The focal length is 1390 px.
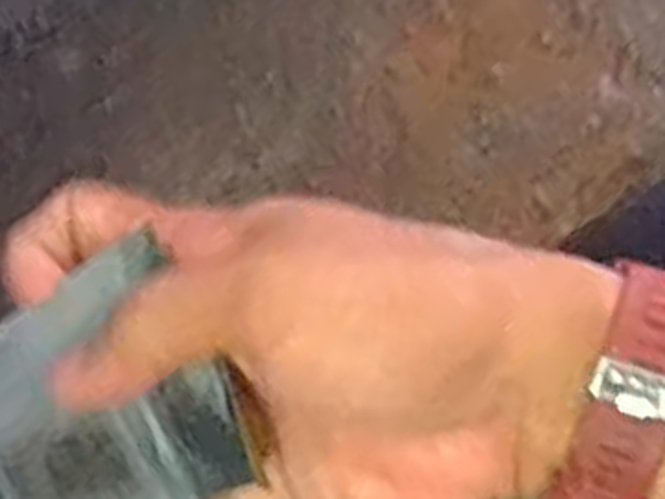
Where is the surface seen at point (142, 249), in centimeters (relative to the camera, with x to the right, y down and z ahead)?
(-4.7, 0.0, 34.2)

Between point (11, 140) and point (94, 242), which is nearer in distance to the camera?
point (94, 242)

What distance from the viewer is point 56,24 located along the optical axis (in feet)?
2.582

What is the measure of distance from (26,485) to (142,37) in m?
0.475

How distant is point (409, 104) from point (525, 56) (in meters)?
0.072

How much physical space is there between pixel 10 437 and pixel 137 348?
0.172 ft

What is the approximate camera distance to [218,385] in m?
0.347

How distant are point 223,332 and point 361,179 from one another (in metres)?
0.442

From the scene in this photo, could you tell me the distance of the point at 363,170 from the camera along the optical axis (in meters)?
0.753

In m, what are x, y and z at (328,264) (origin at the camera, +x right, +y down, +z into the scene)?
(-0.001, 0.003, 0.315)

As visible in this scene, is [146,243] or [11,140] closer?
[146,243]

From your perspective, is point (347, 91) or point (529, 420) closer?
point (529, 420)

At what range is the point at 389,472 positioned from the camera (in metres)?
0.344

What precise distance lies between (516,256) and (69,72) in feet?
1.671

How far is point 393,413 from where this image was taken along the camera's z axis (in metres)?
0.319

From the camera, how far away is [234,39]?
2.601ft

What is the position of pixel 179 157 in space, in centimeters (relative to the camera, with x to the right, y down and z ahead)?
(-8.5, -5.1, 77.8)

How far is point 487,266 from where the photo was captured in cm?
32.1

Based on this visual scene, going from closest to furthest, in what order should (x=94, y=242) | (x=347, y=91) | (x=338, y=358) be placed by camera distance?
(x=338, y=358) → (x=94, y=242) → (x=347, y=91)

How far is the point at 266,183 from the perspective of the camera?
0.760 m

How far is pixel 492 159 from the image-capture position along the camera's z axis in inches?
29.66

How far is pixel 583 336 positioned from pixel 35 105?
51.9cm

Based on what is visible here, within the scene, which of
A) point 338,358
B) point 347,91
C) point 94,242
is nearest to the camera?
point 338,358
